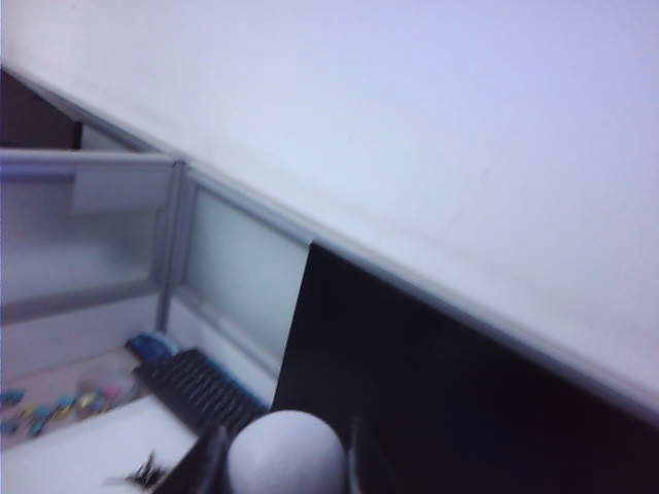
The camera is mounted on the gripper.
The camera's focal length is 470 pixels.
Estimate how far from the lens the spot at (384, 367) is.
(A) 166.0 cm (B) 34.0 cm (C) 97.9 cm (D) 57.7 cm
(D)
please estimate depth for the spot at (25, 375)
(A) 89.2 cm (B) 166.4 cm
(A)
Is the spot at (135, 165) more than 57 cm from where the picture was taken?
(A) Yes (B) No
(A)
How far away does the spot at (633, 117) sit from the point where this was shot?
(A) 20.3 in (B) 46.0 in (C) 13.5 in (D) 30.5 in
(A)
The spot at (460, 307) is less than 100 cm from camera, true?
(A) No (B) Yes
(B)
